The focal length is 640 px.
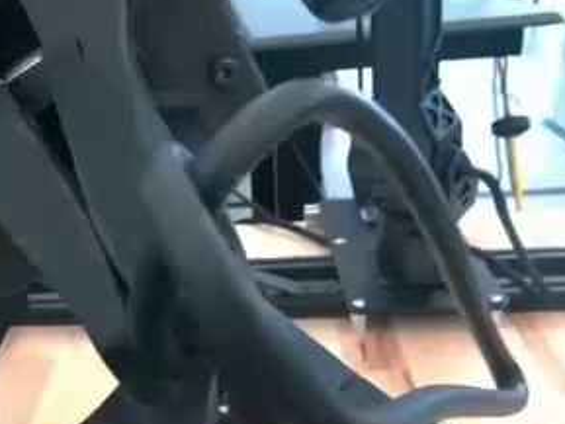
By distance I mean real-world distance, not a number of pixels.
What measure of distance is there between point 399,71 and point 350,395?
16.15 inches

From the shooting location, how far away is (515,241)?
22.12 inches

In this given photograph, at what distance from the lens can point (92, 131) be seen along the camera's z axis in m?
0.08

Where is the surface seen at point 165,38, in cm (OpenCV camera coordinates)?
(-2.0, -3.0, 10.7)

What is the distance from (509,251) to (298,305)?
19.7cm

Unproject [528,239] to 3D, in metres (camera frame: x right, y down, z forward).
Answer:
(0.227, 0.026, 0.650)

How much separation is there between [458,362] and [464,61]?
0.70 metres

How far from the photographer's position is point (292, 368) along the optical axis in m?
0.07

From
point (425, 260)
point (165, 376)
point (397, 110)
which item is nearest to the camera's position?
point (165, 376)

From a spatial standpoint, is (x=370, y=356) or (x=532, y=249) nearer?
(x=370, y=356)

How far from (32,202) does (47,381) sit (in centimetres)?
44.3

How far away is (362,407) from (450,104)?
445 millimetres

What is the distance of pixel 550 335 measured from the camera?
534 mm

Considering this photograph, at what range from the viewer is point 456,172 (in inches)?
20.04

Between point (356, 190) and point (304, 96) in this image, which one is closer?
point (304, 96)

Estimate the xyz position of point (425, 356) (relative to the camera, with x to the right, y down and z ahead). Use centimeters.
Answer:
(10.5, 11.0, 50.9)

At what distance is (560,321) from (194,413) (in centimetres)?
53.9

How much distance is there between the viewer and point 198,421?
0.06 metres

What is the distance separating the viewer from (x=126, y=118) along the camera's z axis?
80 millimetres

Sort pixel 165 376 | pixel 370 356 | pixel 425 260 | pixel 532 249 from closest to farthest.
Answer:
1. pixel 165 376
2. pixel 370 356
3. pixel 425 260
4. pixel 532 249

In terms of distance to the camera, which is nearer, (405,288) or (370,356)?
(370,356)

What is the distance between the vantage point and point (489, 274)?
56.3 cm

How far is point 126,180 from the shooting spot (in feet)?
0.26
